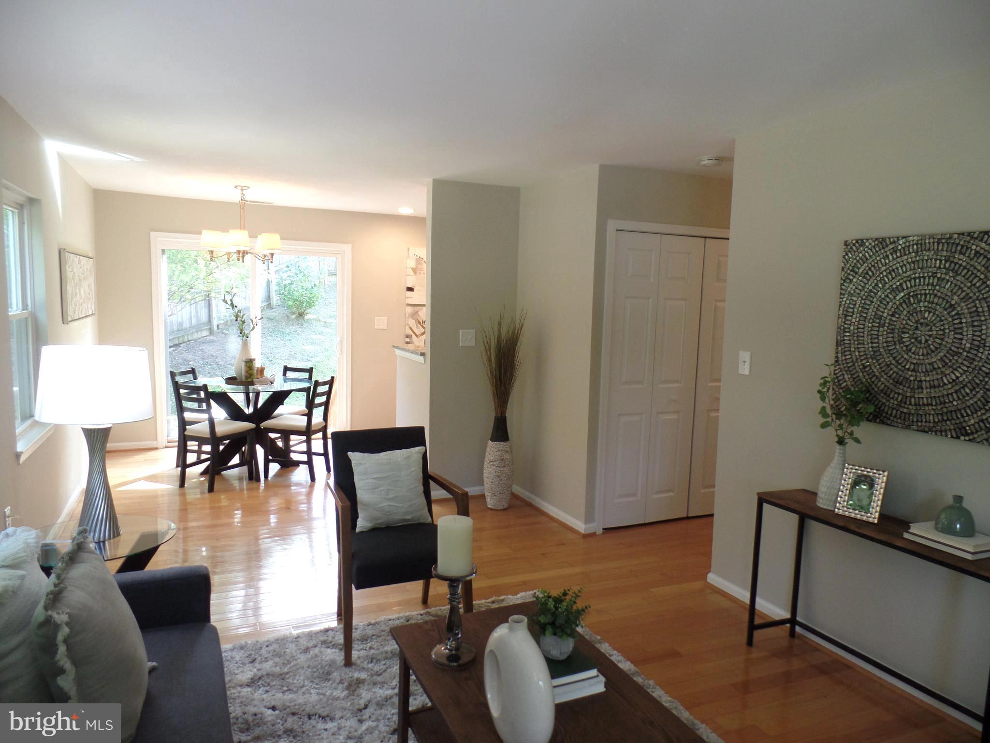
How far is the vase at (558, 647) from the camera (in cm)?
193.1
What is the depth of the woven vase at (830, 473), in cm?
279.8
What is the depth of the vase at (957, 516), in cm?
234.0
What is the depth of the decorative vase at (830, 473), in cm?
279.8
